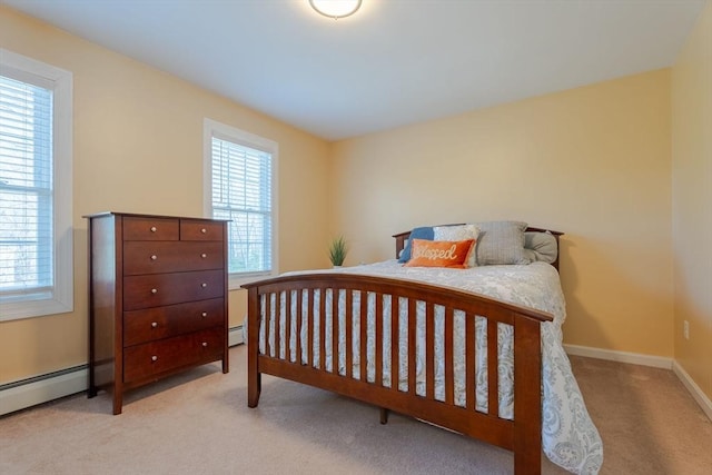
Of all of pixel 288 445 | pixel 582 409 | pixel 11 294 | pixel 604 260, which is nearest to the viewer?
pixel 582 409

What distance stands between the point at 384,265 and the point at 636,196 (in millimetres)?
2070

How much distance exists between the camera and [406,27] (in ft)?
6.97

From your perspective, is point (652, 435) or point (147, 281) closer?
point (652, 435)

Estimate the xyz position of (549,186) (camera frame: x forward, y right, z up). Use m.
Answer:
(3.04, 1.72, 0.46)

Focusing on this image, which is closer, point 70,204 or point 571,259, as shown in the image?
point 70,204

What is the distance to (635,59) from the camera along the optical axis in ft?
8.16

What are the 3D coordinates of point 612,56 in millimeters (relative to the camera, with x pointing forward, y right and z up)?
(2443, 1838, 1299)

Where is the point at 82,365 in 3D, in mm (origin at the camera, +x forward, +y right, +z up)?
(2225, -1782, -835)

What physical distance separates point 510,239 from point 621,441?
1438 mm

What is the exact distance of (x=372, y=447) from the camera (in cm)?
160

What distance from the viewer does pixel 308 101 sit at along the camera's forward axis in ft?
10.6

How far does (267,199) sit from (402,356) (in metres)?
2.62

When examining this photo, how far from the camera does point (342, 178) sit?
4387 mm

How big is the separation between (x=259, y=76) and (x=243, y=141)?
78 centimetres

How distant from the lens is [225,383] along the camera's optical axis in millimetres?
2369

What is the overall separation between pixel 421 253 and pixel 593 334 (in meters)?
1.64

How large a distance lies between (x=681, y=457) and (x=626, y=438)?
0.19m

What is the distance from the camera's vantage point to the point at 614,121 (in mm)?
2783

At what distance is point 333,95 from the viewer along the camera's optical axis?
3.07m

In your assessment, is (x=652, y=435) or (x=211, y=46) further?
(x=211, y=46)

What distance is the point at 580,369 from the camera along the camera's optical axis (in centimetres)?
259

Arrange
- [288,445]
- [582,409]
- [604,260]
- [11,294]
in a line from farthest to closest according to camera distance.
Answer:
[604,260] → [11,294] → [288,445] → [582,409]
